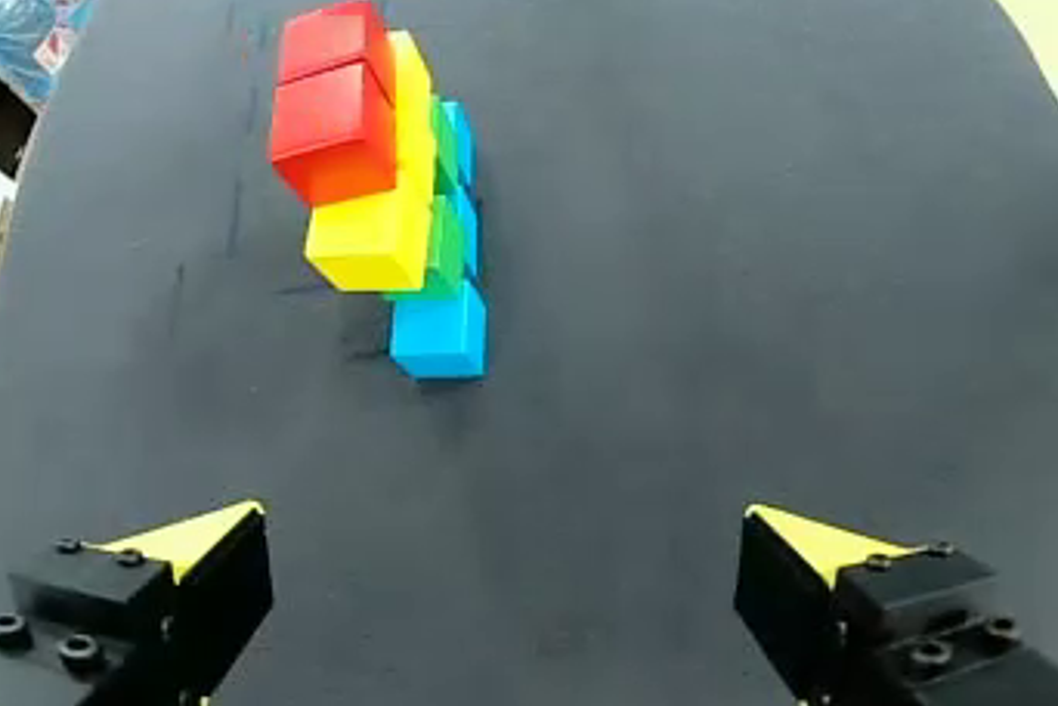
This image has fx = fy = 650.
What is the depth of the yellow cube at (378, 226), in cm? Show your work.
Real size ≈ 3.8 cm
Edges: (310, 226), (428, 226)
Apparent size = 428 − 310 = 118 px
Depth = focal length × real size / apparent size = 650 × 3.8 / 118 = 20.9 cm
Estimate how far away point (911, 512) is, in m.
0.20
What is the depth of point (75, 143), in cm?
38.9
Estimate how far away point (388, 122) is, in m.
0.20
